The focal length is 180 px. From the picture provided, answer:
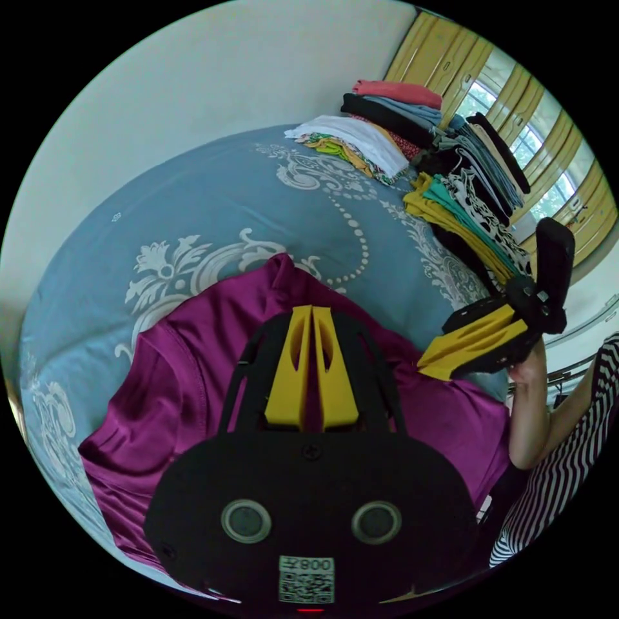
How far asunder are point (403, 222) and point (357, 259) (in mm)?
265

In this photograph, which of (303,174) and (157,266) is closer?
(157,266)

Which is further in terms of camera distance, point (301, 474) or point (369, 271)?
point (369, 271)

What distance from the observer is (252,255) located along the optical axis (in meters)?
0.306

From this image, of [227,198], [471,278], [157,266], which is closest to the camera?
[157,266]

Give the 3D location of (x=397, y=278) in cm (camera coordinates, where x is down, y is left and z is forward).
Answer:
(-8.2, -18.6, 36.6)

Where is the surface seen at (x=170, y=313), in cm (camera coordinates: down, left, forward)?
(-0.3, 22.0, 22.9)

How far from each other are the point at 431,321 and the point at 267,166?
23.40 inches

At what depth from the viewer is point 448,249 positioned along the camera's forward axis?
47.7 centimetres

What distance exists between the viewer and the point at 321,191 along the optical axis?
16.39 inches

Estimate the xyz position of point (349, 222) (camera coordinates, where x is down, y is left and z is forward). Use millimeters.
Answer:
(-224, -87, 394)

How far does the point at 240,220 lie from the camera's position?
32.7cm

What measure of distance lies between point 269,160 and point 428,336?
0.649 metres

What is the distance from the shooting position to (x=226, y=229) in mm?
312

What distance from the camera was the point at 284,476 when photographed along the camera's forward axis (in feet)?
0.133

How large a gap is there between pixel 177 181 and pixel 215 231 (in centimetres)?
26.7

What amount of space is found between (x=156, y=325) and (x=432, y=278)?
589 millimetres

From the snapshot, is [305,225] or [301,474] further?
[305,225]

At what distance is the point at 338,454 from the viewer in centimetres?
4.6

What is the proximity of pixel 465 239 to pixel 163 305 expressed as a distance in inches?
32.79

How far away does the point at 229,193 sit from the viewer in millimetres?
348

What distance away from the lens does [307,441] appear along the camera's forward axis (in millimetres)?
50

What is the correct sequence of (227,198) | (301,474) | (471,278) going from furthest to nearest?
1. (471,278)
2. (227,198)
3. (301,474)
